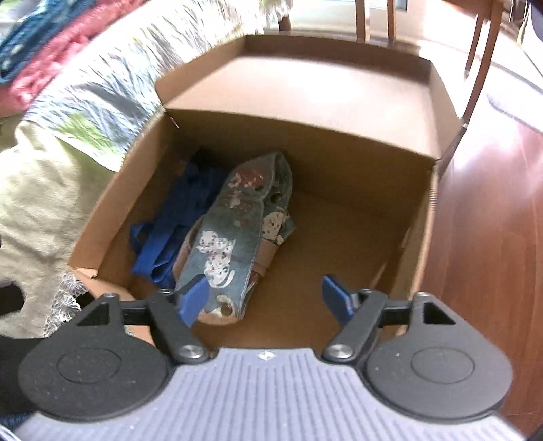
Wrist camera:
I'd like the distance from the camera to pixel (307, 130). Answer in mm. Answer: 221
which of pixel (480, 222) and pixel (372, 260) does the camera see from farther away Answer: pixel (480, 222)
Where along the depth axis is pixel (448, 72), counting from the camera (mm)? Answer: 625
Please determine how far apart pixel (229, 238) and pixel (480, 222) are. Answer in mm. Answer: 522
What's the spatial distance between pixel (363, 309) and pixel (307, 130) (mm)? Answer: 183
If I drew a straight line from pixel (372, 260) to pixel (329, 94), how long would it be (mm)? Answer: 191
